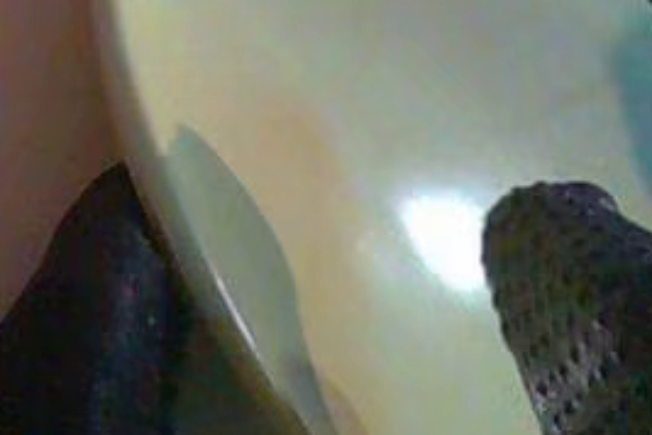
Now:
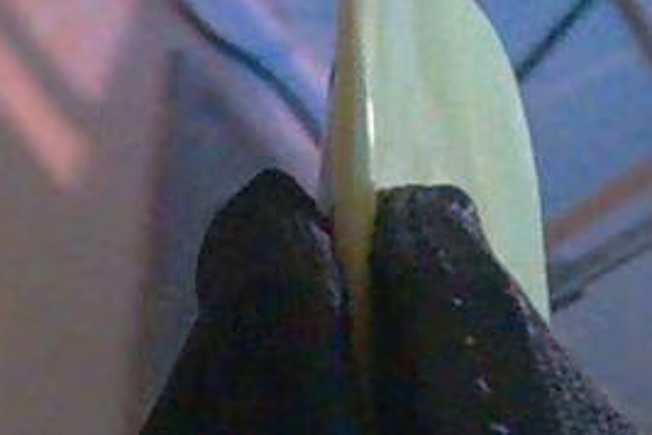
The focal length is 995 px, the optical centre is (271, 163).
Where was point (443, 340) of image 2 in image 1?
on the gripper
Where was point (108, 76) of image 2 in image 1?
out of view
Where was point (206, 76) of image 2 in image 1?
out of view
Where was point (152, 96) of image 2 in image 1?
out of view
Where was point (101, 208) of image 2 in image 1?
out of view
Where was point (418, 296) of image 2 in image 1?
on the gripper
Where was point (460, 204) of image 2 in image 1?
on the gripper
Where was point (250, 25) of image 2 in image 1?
out of view
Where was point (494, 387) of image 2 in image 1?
on the gripper
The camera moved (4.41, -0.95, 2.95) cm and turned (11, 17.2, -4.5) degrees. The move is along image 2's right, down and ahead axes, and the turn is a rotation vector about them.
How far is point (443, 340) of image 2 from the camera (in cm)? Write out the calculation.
In image 1: it moves with the camera, so can't triangulate
Depth by eye ≈ 7.0 cm
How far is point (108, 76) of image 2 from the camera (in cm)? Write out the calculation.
In image 1: out of view, so can't triangulate
Depth by eye ≈ 38.1 cm
